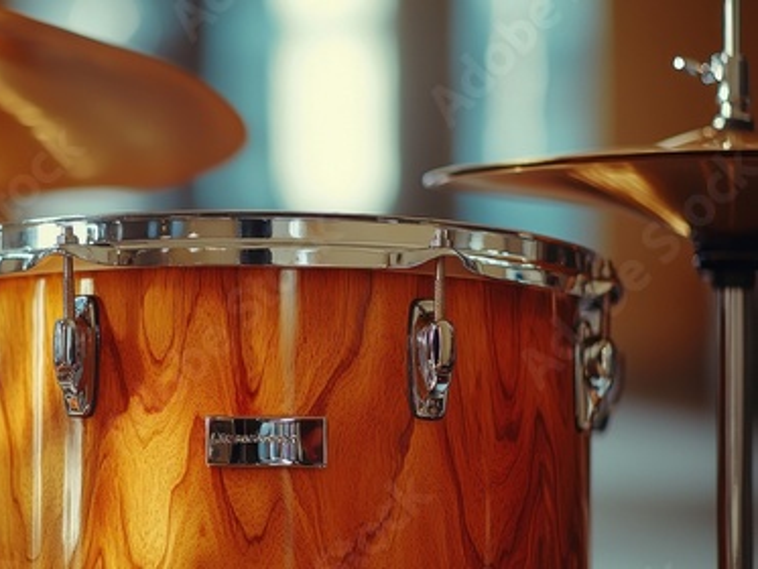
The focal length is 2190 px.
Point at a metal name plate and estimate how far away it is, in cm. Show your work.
Position in the image: (267, 441)
Endpoints: (206, 439), (326, 441)
Apparent size = √((326 - 206)² + (441 - 439)²) = 120 px
True size ≈ 6.0 cm
Depth = focal length · true size / apparent size = 2190 · 6.0 / 120 = 109.5 cm
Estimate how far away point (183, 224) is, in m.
1.094
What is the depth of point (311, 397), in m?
1.100
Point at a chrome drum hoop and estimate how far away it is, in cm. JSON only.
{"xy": [273, 248], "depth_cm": 109.3}
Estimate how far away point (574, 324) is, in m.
1.219
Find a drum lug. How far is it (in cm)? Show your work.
Position in the image: (76, 342)
Endpoints: (68, 226), (80, 415)
Apparent size = √((80 - 68)² + (415 - 226)²) = 189 px
True size ≈ 9.6 cm
Depth = focal length · true size / apparent size = 2190 · 9.6 / 189 = 111.2 cm
